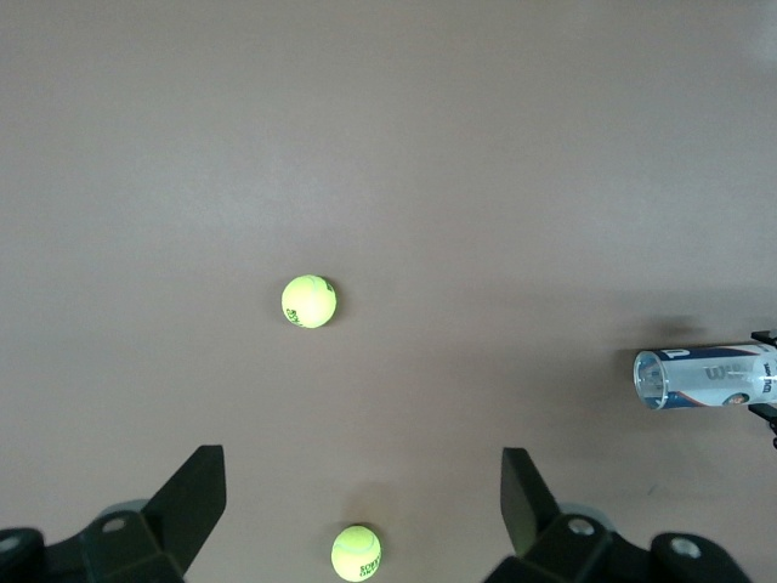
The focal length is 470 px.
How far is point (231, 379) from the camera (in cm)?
65.3
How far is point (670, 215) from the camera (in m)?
0.612
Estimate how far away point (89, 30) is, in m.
0.597
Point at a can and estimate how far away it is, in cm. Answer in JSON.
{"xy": [709, 379], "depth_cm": 57.0}
